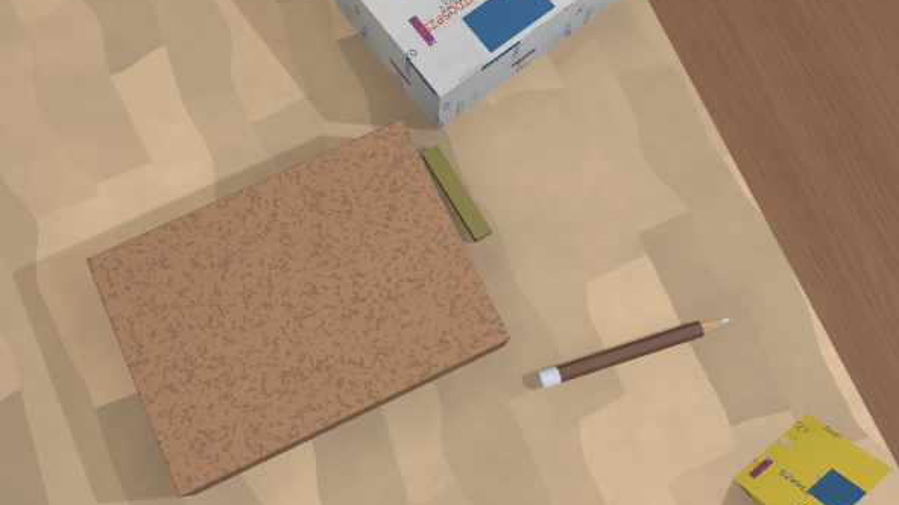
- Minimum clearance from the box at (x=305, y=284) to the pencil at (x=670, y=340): 1 inch
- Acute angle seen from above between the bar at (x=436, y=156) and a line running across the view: 59 degrees
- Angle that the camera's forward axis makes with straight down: 12 degrees
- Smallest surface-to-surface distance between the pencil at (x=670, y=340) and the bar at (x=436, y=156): 4 inches
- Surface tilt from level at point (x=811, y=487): 49 degrees
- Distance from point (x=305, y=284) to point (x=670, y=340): 9 inches
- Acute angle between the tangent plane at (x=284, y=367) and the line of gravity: 90 degrees
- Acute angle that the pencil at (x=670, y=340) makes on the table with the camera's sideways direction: 18 degrees
